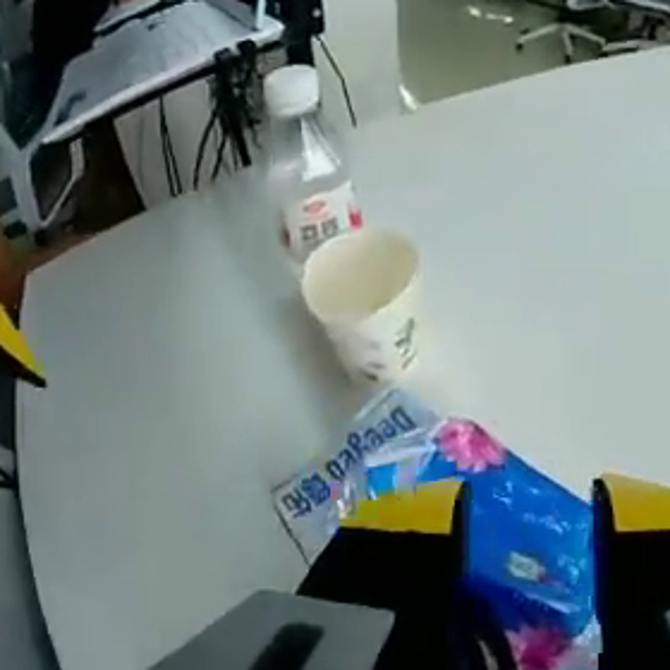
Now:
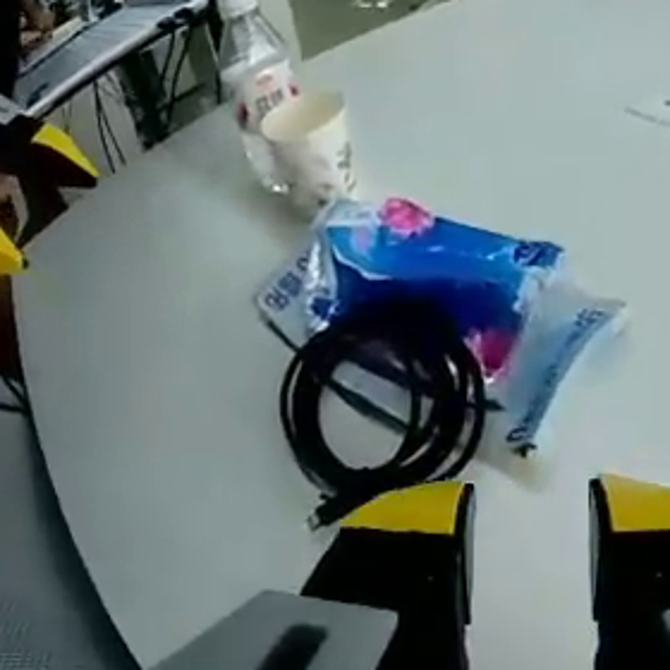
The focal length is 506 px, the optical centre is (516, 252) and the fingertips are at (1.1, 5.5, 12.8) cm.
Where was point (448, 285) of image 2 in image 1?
[503, 590]
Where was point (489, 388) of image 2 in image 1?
out of view
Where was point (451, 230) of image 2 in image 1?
[521, 477]
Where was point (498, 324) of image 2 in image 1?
[552, 625]
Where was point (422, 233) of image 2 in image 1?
[485, 470]
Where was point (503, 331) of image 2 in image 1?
[556, 634]
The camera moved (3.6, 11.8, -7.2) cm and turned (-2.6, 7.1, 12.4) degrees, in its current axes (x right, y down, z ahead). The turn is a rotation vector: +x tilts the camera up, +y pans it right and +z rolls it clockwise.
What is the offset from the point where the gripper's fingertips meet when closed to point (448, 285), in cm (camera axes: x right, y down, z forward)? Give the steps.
Same point in image 1: (503, 590)
Lens distortion: too large to triangulate
Depth ≈ 25.7 cm
Right of the camera = (x − centre x) × depth ÷ focal length = (448 − 516) × 25.7 ÷ 506 = -3.5 cm
Down from the camera = (y − centre y) × depth ÷ focal length = (285 − 252) × 25.7 ÷ 506 = 1.7 cm
Offset = (right, down, depth) − fingertips = (-3.5, 1.7, 25.7) − (1.1, 5.5, 12.8) = (-4.6, -3.8, 12.9) cm
Would closing now pinch that exact spot? no
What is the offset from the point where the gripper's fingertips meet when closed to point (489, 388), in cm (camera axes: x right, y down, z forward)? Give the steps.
Same point in image 1: out of view, so can't triangulate
Depth ≈ 24.4 cm
Right of the camera ≈ -1.3 cm
Down from the camera ≈ 6.8 cm
Offset = (right, down, depth) − fingertips = (-1.3, 6.8, 24.4) − (1.1, 5.5, 12.8) = (-2.4, 1.3, 11.6) cm
Would closing now pinch that exact spot? no
